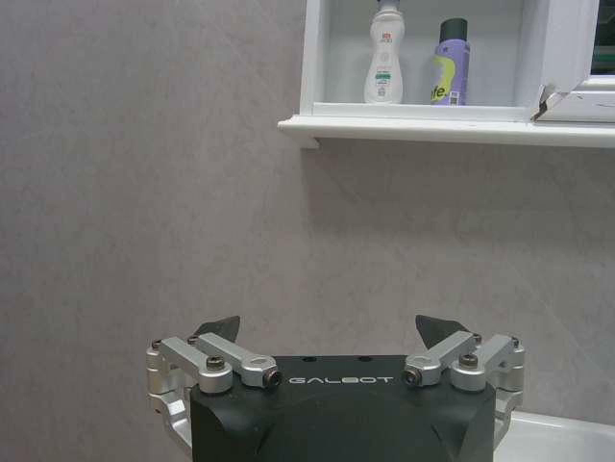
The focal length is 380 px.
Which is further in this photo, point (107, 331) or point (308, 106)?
point (107, 331)

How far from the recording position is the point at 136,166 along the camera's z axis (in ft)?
2.066

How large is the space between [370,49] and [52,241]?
63.4 centimetres

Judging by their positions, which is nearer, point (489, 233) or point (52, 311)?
point (489, 233)

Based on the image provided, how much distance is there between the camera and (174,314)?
0.631 metres

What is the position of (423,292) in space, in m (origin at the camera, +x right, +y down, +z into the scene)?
(0.164, 0.078, 0.550)

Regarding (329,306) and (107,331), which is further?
(107,331)

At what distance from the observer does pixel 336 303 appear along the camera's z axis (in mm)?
576

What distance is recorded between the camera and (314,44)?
0.467 m

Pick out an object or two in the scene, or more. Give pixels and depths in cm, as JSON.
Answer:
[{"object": "white bottle", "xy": [383, 55], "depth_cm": 47.1}]

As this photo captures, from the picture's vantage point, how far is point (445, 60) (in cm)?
47.8

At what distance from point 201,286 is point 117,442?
339 millimetres

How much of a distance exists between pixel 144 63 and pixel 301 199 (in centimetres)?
35.2

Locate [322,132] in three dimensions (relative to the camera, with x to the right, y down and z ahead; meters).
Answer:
(0.014, -0.130, 0.459)

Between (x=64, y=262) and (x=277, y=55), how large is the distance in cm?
51.6

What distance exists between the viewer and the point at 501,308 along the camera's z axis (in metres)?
0.530

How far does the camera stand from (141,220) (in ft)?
2.078

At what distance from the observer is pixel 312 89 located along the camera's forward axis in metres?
0.472
